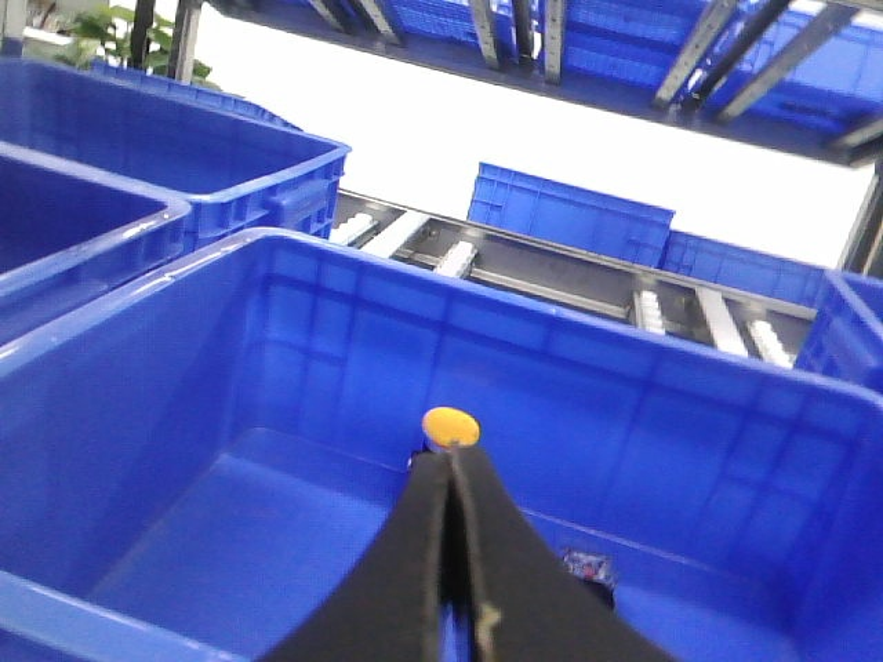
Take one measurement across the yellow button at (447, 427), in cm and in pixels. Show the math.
Actual size ≈ 3.6 cm
Edges: (424, 427), (479, 427)
Size in the image = 479 − 424 = 55 px
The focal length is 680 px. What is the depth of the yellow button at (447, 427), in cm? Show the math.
Depth = focal length × actual size ÷ size in the image = 680 × 3.6 ÷ 55 = 44.5 cm
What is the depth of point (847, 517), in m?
0.410
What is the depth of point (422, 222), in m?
1.084
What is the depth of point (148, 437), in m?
0.379
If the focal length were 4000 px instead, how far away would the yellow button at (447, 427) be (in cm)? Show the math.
Depth = focal length × actual size ÷ size in the image = 4000 × 3.6 ÷ 55 = 261.8 cm
